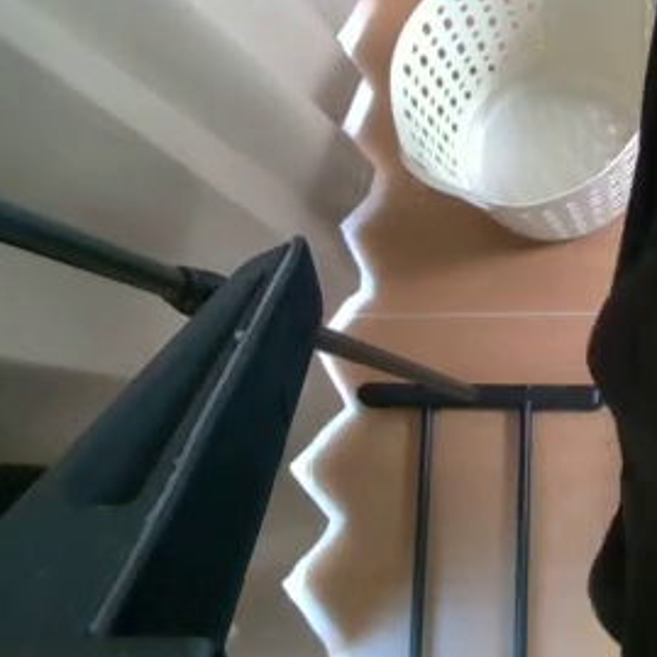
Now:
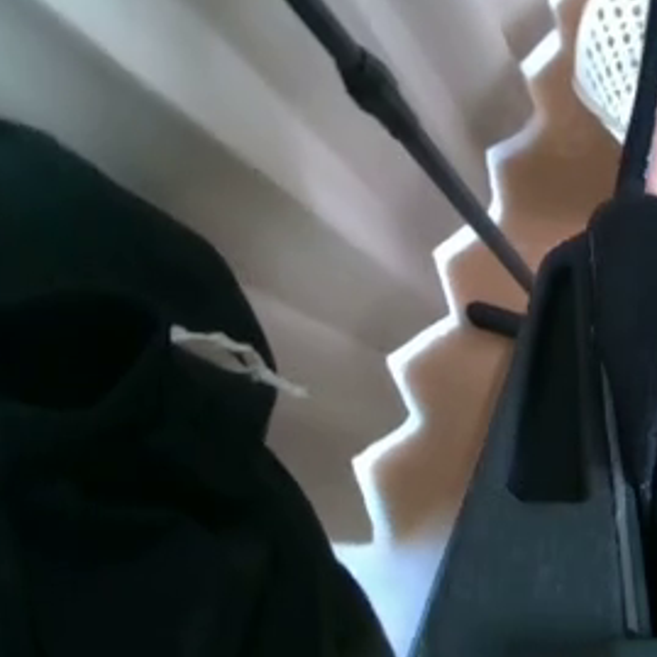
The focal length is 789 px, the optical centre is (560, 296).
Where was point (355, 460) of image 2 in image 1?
[286, 583]
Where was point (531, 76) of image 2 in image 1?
[356, 134]
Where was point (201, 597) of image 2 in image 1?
out of view
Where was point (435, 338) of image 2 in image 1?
[334, 431]
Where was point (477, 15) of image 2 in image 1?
[278, 105]
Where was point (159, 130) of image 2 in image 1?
out of view
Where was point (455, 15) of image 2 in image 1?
[256, 114]
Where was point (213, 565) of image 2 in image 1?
out of view
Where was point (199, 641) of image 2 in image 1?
out of view
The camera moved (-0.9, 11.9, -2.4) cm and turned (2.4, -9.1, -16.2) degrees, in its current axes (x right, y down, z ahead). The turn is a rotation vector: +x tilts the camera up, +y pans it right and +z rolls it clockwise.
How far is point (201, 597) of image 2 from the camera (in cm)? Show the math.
Same point in image 1: out of view, so can't triangulate
Depth: about 35.4 cm
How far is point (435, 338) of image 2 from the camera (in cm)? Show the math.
Same point in image 1: (334, 431)
Lens distortion: small
With the camera's turn undone = (334, 431) rotated by (-2.4, 9.1, 16.2) degrees = (430, 410)
Shift in y = 410 - 338 = 72 px
Pixels from centre = 410 - 296 = 114 px
Depth = (focal length * move down - pixels from centre * move ahead) / shift = (789 * 11.9 - 114 * (-2.4)) / 72 = (9389.1 - (-273.6)) / 72 = 9662.7 / 72 = 134.2 cm
